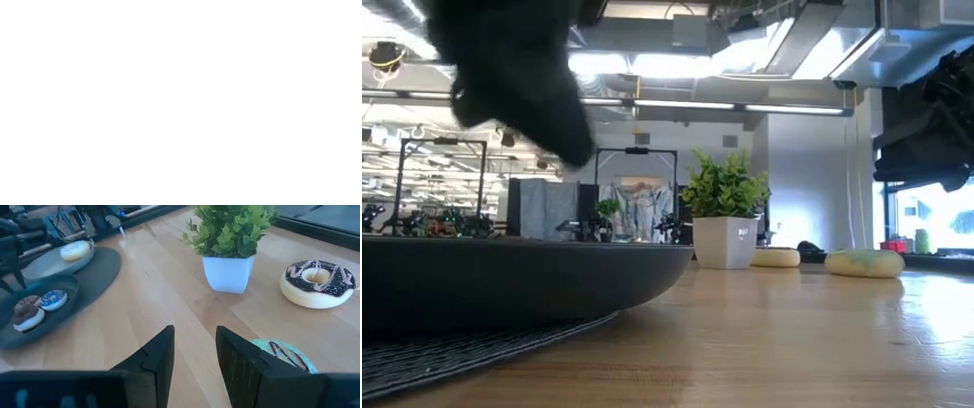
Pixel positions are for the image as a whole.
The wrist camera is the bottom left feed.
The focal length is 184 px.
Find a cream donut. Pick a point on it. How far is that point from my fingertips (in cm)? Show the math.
Where the fingertips would meet: at (197, 337), depth ≈ 10.9 cm
Cream donut: at (74, 250), depth ≈ 50.2 cm
Forward = object depth − fingertip depth = 50.2 − 10.9 = 39.3 cm
Right of the fingertips ≈ -30.0 cm
Down from the fingertips ≈ -17.2 cm
Straight-line distance = √(forward² + right² + down²) = √(39.3² + (-30.0)² + (-17.2)²) = 52.3 cm
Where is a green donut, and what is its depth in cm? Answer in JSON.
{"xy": [287, 354], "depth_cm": 17.2}
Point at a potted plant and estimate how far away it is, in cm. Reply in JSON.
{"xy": [230, 239], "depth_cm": 21.2}
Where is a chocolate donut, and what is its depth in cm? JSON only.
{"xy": [316, 281], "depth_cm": 24.2}
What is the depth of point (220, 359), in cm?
9.7
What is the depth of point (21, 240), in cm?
32.0
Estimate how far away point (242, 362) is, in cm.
7.2
